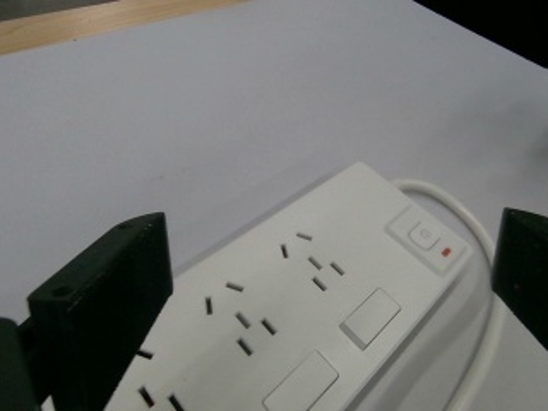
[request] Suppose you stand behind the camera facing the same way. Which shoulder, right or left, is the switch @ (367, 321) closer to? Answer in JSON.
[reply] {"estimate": "right"}
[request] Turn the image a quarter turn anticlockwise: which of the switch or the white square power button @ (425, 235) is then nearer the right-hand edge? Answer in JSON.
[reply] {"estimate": "the switch"}
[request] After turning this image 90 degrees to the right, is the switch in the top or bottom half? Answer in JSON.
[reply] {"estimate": "bottom"}
